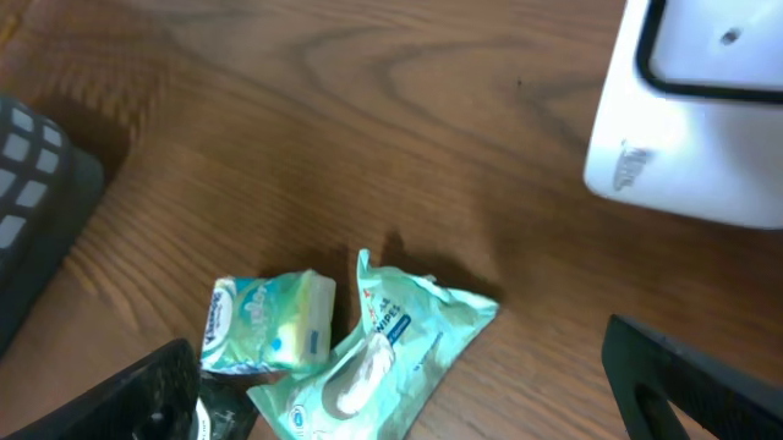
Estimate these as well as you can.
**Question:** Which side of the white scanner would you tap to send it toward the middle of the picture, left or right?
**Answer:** right

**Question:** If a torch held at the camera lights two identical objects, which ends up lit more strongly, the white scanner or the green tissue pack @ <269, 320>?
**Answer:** the white scanner

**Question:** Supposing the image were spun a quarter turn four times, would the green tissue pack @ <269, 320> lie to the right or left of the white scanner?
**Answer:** left

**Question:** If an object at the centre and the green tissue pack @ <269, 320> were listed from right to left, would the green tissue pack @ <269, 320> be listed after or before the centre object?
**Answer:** after

